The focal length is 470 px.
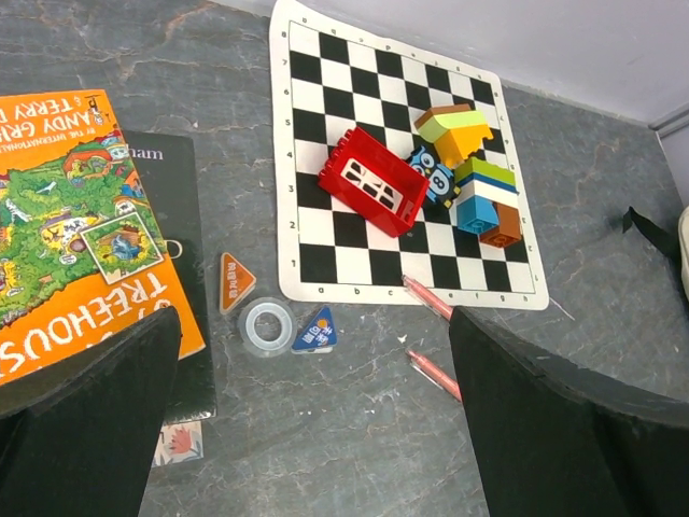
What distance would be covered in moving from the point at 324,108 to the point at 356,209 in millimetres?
119

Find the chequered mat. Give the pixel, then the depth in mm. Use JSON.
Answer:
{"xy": [309, 108], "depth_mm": 484}

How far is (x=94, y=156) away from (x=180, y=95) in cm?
14.4

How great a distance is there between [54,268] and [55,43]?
230 millimetres

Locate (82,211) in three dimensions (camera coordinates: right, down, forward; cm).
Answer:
(-16.7, -3.0, 28.7)

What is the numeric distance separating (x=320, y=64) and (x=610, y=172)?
1.593 feet

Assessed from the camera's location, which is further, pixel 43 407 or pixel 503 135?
pixel 503 135

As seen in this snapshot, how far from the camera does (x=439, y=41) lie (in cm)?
59.6

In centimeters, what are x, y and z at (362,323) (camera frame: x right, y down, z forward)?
(1.6, 6.0, 43.4)

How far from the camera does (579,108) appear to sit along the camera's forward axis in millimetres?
738

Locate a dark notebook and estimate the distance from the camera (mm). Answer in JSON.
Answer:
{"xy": [176, 214], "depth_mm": 341}

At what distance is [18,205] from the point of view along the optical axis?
270 millimetres

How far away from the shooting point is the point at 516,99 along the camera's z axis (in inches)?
26.16

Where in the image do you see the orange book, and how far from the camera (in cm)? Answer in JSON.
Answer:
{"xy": [34, 232], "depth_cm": 26.9}

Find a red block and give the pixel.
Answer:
(375,181)

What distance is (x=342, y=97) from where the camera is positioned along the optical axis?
510 millimetres

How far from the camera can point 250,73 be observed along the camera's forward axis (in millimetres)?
463

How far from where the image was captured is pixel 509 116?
2.115 ft

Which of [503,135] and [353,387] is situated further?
[503,135]

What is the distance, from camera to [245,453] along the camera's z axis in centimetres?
35.0

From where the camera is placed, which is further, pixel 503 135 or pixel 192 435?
pixel 503 135
